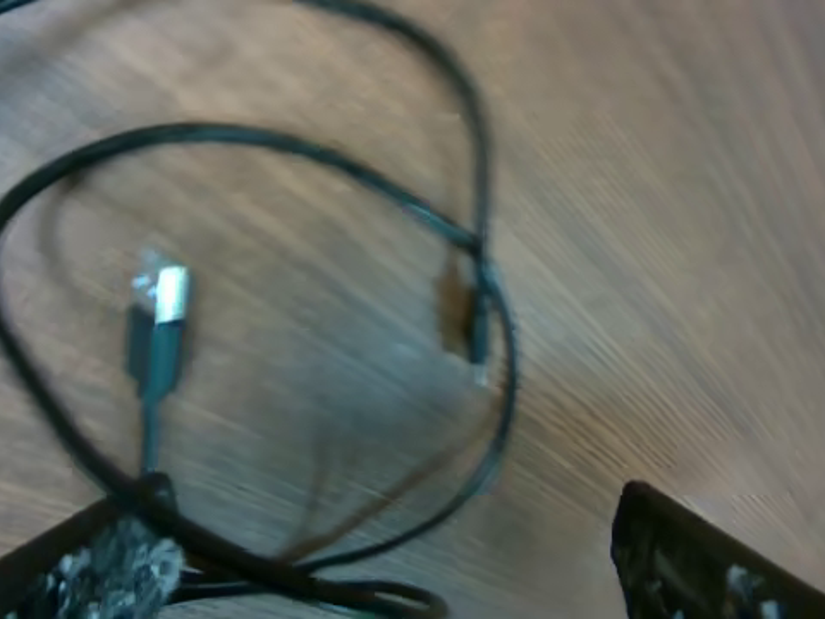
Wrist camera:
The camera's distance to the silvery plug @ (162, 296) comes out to 126 mm.
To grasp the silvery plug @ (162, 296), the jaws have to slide left.
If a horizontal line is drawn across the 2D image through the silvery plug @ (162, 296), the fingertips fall below it.
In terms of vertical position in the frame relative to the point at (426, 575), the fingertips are further up.
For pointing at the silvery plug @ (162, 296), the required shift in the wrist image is up.
